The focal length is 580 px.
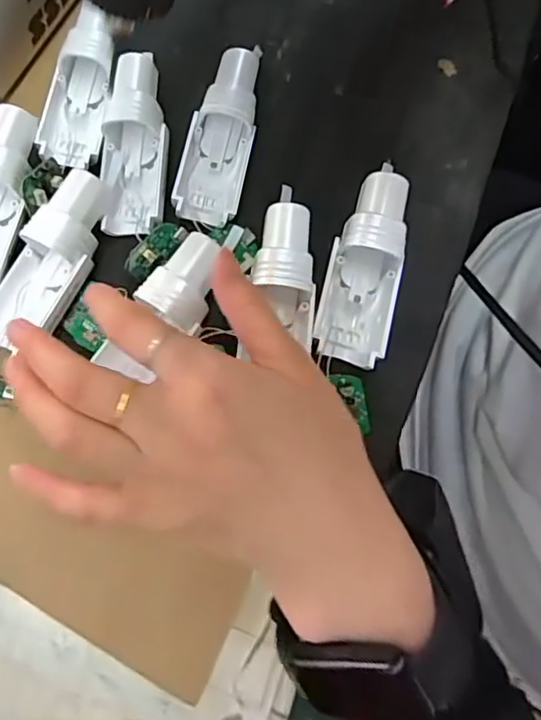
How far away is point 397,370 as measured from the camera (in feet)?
1.030

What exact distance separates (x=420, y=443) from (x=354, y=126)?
0.738ft

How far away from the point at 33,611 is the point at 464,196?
0.985 ft

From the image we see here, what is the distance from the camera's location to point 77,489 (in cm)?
22.4

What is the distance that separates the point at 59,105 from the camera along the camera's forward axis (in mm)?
285

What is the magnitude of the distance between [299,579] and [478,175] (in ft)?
0.768

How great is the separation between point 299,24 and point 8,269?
0.230 meters

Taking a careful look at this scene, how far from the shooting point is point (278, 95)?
320 millimetres

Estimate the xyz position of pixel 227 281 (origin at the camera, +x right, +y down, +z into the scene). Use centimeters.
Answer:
(-1.8, -3.5, 23.2)

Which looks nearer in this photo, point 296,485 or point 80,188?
point 296,485

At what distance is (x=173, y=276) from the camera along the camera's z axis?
0.864ft

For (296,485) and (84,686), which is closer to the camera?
(296,485)

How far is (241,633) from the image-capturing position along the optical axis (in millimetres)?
300

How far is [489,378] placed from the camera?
1.209 feet

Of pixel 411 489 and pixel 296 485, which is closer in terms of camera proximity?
pixel 296 485

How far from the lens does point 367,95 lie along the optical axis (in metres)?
0.331

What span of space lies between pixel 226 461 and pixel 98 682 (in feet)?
0.449

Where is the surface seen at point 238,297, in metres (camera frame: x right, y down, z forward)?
(-0.014, -0.029, 0.232)

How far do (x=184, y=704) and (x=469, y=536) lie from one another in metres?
0.193

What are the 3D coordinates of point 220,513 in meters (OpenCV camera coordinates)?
(-0.020, 0.048, 0.222)

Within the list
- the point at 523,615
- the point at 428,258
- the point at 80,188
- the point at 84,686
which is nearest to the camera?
the point at 80,188

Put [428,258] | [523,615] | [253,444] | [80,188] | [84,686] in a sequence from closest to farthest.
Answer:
[253,444] → [80,188] → [84,686] → [428,258] → [523,615]

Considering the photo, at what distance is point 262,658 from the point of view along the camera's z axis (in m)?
0.302
